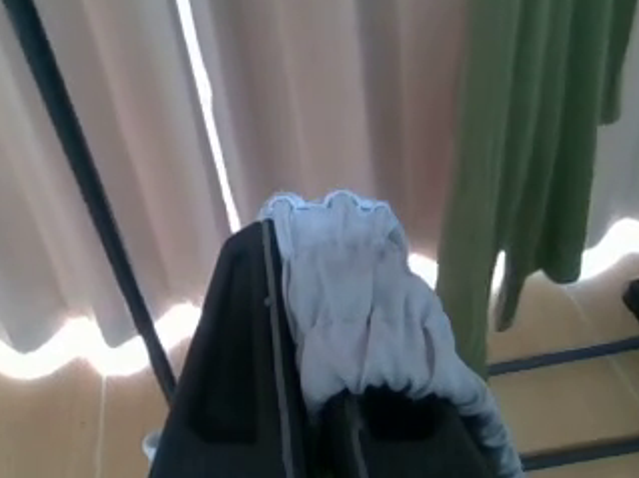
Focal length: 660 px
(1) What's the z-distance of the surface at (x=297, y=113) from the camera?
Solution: 36.2 inches
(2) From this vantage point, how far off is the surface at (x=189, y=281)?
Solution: 43.3 inches
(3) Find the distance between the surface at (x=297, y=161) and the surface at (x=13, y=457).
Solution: 27.3 inches
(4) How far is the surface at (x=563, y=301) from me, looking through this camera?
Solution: 45.4 inches
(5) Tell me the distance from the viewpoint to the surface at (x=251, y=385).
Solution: 3.7 inches
